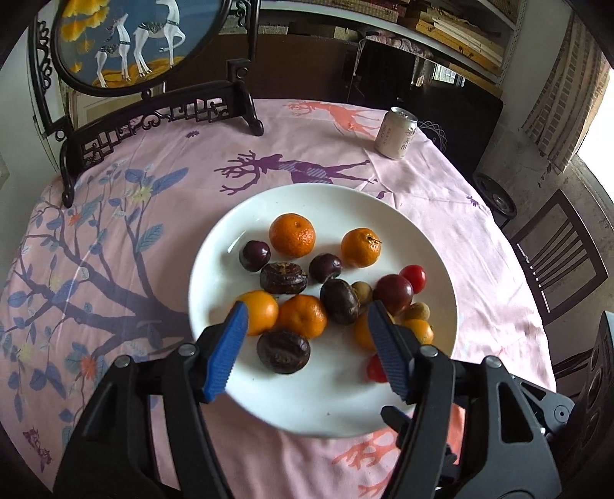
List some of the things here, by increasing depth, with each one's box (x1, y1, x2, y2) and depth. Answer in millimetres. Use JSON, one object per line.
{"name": "white plate", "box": [188, 183, 457, 438], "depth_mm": 166}
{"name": "red cherry tomato", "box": [366, 355, 388, 383], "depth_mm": 166}
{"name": "dark purple grape", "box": [373, 274, 414, 316], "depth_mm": 194}
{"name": "dark purple grape", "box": [239, 240, 271, 272], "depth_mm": 207}
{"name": "dark purple grape", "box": [309, 253, 343, 283], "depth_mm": 213}
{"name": "red cherry tomato", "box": [399, 265, 426, 294], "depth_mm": 217}
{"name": "silver can", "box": [375, 107, 418, 159], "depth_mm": 358}
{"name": "black television", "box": [348, 40, 503, 182], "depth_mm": 1257}

